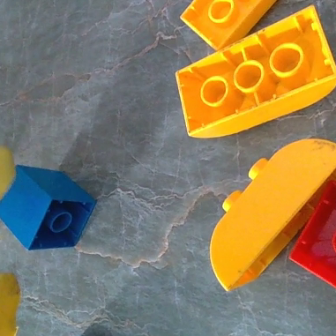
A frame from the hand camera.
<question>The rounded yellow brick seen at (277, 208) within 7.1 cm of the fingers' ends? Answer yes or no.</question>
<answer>yes</answer>
